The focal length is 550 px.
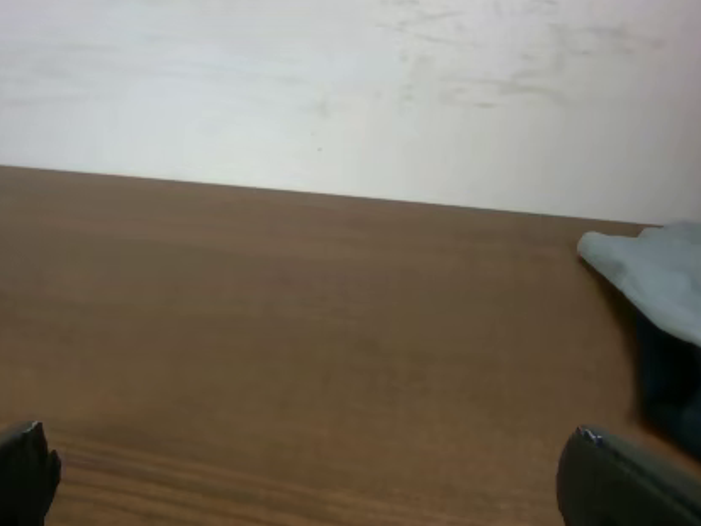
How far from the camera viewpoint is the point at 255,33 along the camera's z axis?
0.55 meters

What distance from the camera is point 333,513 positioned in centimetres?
27.9

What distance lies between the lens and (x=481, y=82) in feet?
1.82

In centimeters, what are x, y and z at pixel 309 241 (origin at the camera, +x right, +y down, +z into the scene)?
(-4.0, -2.0, 52.5)

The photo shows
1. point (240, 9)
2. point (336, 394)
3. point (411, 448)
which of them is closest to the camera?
point (411, 448)

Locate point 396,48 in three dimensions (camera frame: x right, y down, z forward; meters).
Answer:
(0.045, -0.213, 0.544)

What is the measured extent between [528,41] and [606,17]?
0.227 ft

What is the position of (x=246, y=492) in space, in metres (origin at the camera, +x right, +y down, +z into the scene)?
(-0.054, 0.119, 0.284)

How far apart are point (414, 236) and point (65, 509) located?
1.258 feet

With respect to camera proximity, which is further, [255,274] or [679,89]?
[679,89]

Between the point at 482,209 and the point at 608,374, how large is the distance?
26.4 centimetres

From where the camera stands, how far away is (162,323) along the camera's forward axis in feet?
1.31

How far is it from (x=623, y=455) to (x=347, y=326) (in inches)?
13.23

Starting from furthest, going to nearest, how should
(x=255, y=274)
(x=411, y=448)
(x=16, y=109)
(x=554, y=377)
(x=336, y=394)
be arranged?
(x=16, y=109) > (x=255, y=274) > (x=554, y=377) > (x=336, y=394) > (x=411, y=448)

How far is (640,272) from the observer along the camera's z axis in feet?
1.53

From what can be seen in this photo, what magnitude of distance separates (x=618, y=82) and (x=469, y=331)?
0.31 metres

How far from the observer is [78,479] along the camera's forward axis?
28.0 centimetres

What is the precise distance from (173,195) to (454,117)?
31.1 cm

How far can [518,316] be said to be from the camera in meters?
0.45

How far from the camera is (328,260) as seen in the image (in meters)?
0.50

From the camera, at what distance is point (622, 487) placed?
8.2 centimetres

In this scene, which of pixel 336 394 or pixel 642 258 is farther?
pixel 642 258
